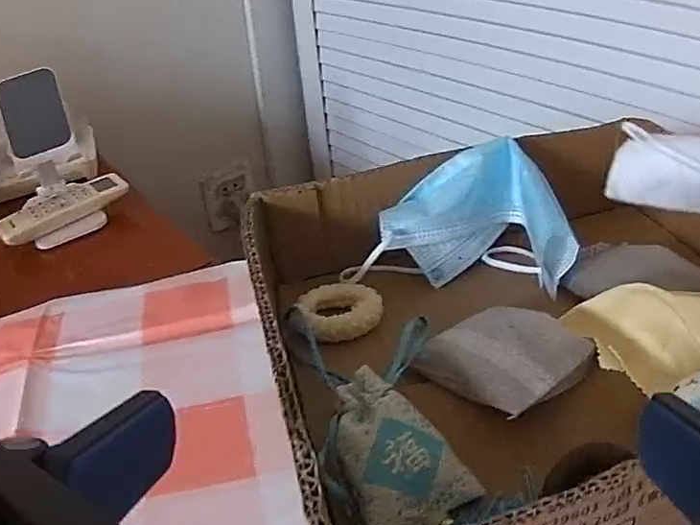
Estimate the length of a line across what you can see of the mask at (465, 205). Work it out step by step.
Real size ~ 7.0 cm
Edge pixels: (460, 272), (470, 148)
Size in pixels = sqrt((470 - 460)**2 + (272 - 148)**2) = 124 px
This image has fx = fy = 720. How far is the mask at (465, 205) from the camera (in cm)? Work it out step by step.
Distance = focal length * real size / size in pixels = 720 * 7.0 / 124 = 40.6 cm
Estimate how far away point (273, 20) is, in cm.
98.1
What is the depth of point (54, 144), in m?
0.619
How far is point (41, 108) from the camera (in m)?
0.607
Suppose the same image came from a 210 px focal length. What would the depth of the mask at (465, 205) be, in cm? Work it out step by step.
Distance = focal length * real size / size in pixels = 210 * 7.0 / 124 = 11.9 cm
